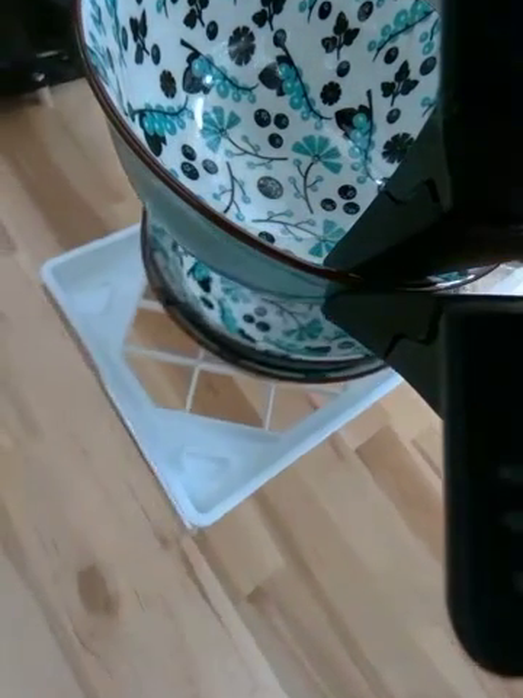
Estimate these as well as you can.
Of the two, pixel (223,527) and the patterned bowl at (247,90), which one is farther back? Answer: pixel (223,527)
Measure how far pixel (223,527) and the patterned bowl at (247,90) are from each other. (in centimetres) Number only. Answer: 27.1
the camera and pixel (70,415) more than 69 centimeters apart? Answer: no
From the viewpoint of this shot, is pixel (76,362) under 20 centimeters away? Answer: no
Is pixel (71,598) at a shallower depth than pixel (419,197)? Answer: no
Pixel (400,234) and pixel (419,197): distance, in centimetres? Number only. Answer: 0.7
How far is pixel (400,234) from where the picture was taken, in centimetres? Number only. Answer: 6.7
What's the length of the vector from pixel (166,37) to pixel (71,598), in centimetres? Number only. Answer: 30.8
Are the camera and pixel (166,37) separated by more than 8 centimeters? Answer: yes
